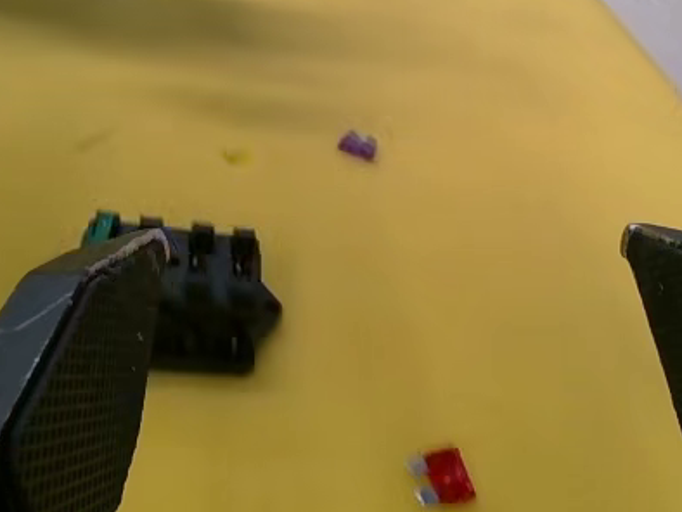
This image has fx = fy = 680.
Operator: Which has the larger depth value, the point at (x=56, y=225) or the point at (x=352, y=108)?
[A] the point at (x=352, y=108)
[B] the point at (x=56, y=225)
Robot: A
Operator: Which one's nearer, the point at (x=111, y=412) or the point at (x=258, y=177)?
[A] the point at (x=258, y=177)
[B] the point at (x=111, y=412)
Robot: B
Operator: Which is the closer of the two, the point at (x=234, y=163) or the point at (x=141, y=402)?
[A] the point at (x=234, y=163)
[B] the point at (x=141, y=402)
Robot: B
Operator: How far does the camera sit from the point at (x=151, y=301)?
[A] 9.5 cm
[B] 2.7 cm
[C] 5.1 cm
Robot: A
Operator: Say how far the point at (x=352, y=108) is from the point at (x=111, y=412).
[A] 30.7 cm
[B] 20.9 cm
Robot: A
